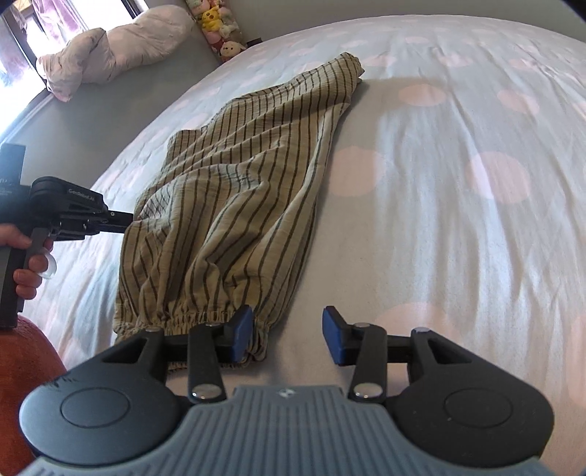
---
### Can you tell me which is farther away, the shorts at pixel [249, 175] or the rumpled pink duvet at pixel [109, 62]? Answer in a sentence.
The rumpled pink duvet, it's more distant.

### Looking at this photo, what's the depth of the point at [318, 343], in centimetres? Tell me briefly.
Maybe 17.3 cm.

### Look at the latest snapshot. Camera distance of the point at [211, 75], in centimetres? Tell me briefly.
Depth: 85.9 cm.

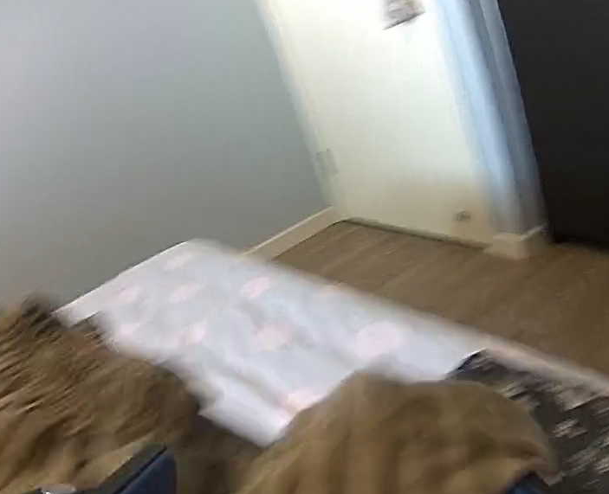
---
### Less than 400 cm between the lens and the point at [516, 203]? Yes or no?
Yes

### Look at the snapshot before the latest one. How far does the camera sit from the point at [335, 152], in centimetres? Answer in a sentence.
The depth is 28.4 cm.

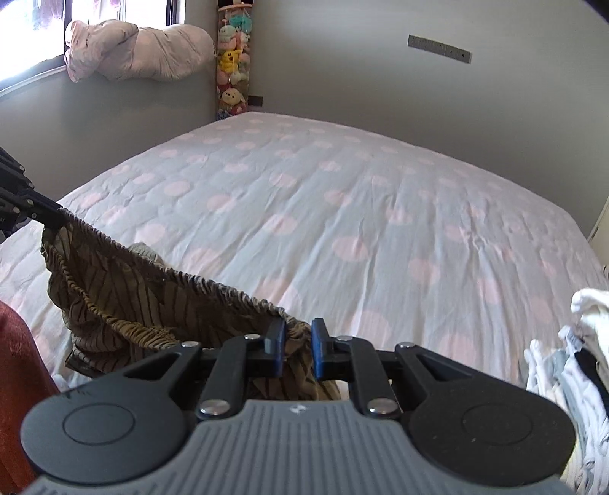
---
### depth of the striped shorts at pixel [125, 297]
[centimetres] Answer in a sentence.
The camera is 17.9 cm from the striped shorts at pixel [125, 297].

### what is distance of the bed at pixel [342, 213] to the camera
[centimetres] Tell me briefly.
Roughly 61.8 cm from the viewpoint.

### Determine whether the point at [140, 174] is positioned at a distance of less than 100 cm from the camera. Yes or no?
Yes

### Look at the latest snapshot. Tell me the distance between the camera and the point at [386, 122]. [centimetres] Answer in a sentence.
The camera is 174.8 cm from the point at [386, 122].

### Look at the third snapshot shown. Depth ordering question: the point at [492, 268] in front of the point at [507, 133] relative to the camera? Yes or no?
Yes

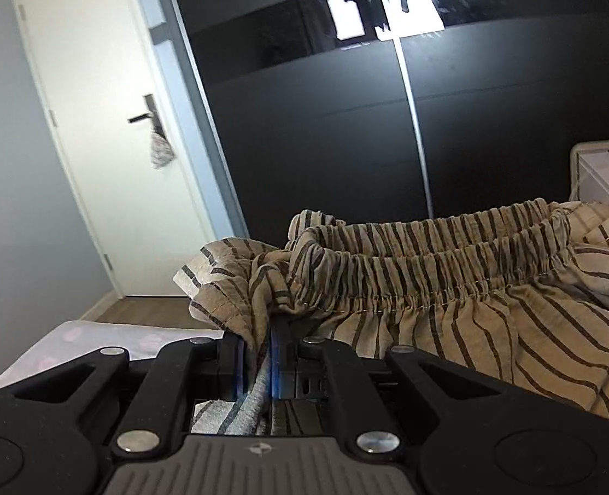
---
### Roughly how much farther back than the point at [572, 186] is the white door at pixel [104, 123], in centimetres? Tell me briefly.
by 58.2 cm

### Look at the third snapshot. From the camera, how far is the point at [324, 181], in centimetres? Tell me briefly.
72.9 cm, roughly.

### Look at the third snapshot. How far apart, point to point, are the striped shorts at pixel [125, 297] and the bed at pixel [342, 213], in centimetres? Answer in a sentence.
It's about 50.8 cm.

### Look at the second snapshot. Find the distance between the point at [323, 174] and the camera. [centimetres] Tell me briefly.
Close to 256.0 cm.

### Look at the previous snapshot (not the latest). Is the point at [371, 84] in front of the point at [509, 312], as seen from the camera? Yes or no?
No

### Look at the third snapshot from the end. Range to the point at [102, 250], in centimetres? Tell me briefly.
Approximately 213.1 cm.

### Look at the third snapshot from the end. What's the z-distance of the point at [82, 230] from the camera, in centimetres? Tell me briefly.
About 208.7 cm.

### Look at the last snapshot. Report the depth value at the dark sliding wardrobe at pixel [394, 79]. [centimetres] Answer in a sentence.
That's 138.9 cm.

